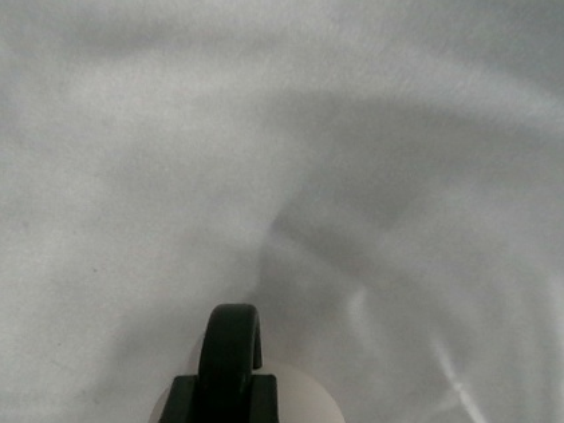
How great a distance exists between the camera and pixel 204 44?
0.196m

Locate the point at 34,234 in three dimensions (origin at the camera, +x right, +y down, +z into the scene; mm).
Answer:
(-113, 11, 230)

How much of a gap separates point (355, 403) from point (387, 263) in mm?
74

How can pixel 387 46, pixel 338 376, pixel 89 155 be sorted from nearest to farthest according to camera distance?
pixel 387 46
pixel 89 155
pixel 338 376

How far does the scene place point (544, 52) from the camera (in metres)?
0.186

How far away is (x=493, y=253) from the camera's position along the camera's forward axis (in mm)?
212

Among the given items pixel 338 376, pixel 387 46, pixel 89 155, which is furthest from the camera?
pixel 338 376

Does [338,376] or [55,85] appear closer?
[55,85]

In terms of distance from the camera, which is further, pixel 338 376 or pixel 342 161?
pixel 338 376

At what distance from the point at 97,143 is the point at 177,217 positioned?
0.149 ft

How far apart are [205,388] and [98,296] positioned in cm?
11.0

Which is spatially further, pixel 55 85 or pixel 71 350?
pixel 71 350

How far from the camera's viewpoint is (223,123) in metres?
0.205

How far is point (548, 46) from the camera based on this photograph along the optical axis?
0.185m

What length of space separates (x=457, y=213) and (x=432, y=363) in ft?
0.232

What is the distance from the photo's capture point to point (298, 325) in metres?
0.233

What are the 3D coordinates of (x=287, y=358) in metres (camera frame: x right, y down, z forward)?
(0.002, 0.068, 0.239)

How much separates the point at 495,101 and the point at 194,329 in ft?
0.521

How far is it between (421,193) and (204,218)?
0.089 metres

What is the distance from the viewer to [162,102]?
205 mm

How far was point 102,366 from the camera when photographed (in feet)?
0.822

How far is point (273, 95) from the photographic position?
0.200 meters

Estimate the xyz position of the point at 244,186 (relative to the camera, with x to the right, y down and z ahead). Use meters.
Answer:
(-0.016, -0.010, 0.213)
